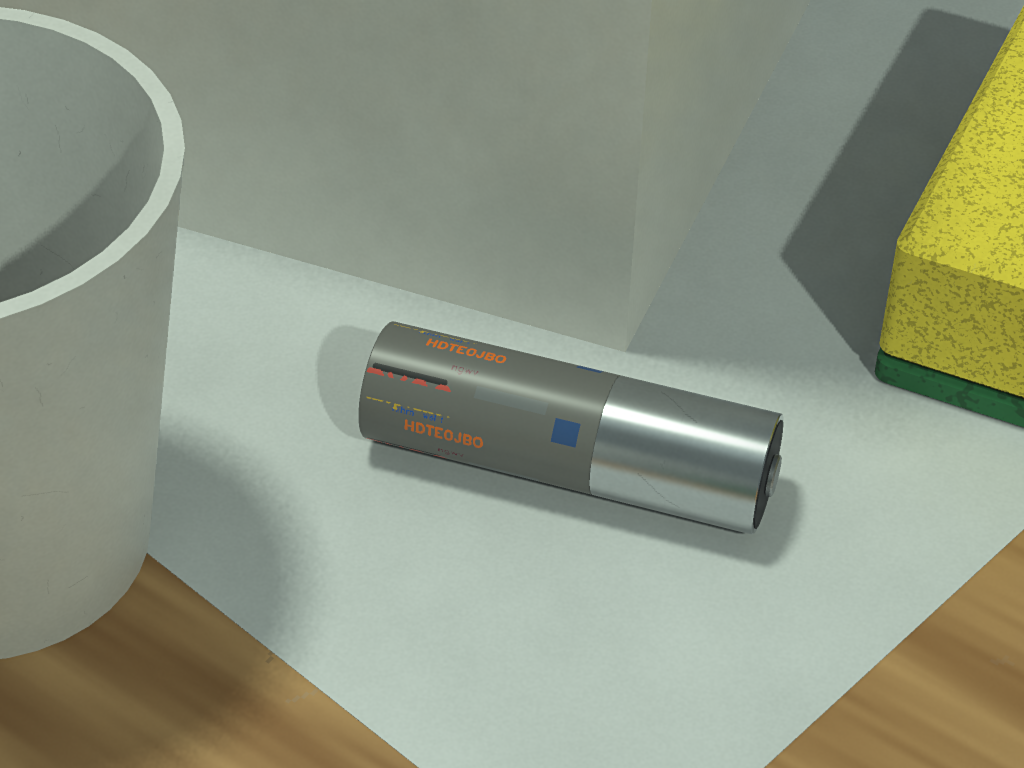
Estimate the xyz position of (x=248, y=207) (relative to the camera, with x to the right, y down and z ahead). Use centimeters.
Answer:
(-4.9, -3.3, 46.1)

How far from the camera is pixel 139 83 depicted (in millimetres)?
370

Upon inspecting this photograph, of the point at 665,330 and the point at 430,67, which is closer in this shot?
the point at 430,67

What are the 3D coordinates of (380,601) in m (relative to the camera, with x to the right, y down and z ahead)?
(-0.022, 0.036, 0.405)

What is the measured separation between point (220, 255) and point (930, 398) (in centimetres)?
13.6

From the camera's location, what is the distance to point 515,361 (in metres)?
0.417

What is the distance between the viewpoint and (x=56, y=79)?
0.384m

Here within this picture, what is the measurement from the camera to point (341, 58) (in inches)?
16.86

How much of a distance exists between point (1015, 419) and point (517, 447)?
92mm

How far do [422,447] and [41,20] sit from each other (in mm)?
97

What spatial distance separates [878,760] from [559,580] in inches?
2.41

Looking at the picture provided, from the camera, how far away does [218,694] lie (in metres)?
0.390

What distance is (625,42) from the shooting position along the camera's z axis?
1.322 ft

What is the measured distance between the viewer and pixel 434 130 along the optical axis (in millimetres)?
431

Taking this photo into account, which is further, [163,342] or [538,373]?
[538,373]

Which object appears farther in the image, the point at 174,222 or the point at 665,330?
the point at 665,330

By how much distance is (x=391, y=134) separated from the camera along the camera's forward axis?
1.429ft
